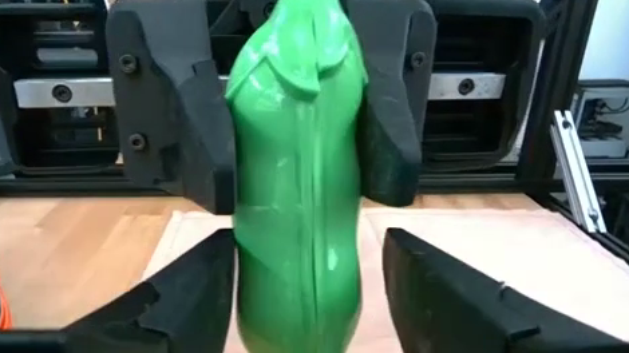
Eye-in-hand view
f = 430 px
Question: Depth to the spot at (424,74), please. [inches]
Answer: 5.4 in.

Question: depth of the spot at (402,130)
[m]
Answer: 0.090 m.

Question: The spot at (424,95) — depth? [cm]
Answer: 13.7 cm.

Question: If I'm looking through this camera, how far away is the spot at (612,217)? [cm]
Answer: 61.2 cm.

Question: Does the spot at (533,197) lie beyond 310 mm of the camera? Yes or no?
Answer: Yes.

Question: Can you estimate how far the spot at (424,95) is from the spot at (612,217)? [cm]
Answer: 60.1 cm.

